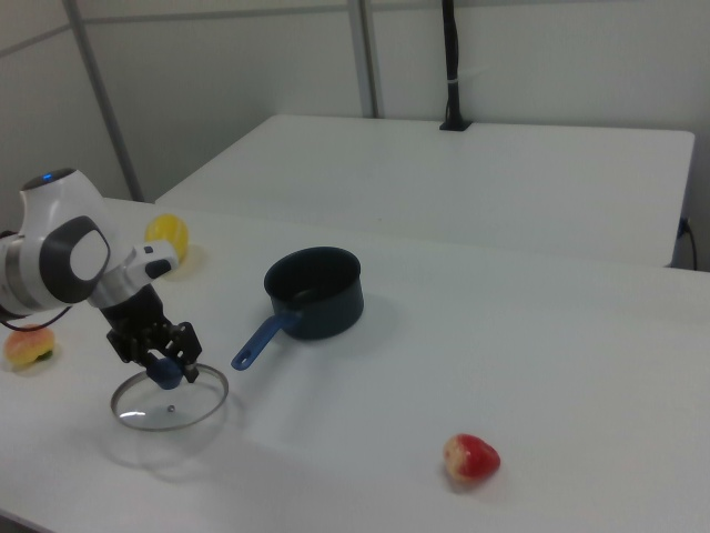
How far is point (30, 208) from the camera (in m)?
0.789
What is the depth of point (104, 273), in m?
0.859
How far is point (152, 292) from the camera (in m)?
0.932
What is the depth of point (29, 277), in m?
0.748
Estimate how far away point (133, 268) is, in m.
0.880
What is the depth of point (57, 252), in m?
0.753
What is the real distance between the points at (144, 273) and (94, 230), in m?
0.106
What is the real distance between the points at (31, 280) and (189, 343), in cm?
25.2
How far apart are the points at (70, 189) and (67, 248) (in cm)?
8.7
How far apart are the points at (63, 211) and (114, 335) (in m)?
0.252
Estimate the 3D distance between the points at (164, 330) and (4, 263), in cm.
24.0
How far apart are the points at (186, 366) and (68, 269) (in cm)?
27.4
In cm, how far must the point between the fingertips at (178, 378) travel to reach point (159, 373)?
3.2
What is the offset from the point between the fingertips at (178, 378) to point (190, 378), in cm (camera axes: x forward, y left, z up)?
-2.9, -2.5, 0.5
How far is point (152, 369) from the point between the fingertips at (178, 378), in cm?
4.0
